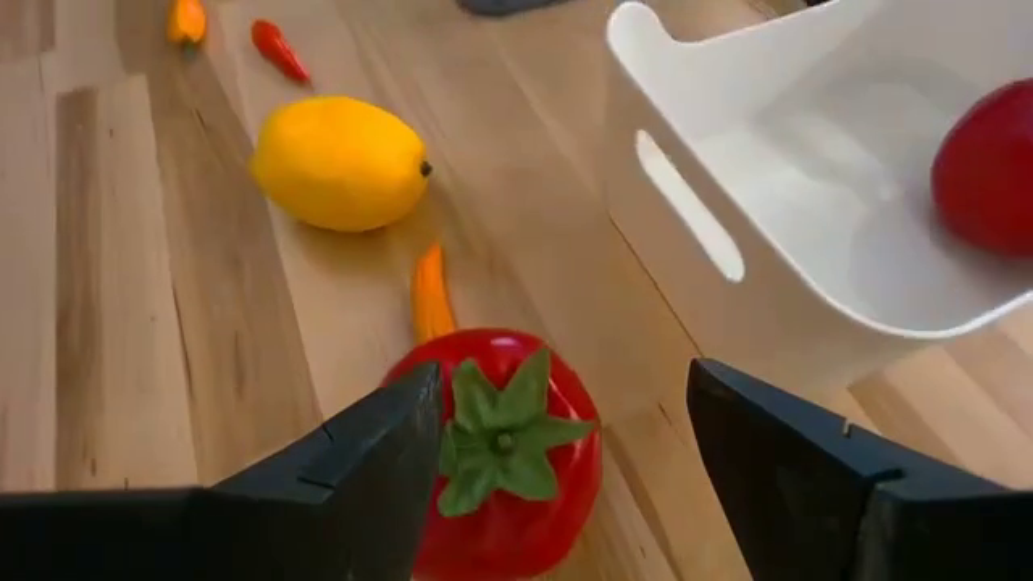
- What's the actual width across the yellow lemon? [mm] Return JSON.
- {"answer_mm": 66}
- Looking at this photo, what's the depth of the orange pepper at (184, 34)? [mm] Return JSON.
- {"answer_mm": 282}
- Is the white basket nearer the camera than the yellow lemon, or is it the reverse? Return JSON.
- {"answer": "yellow lemon"}
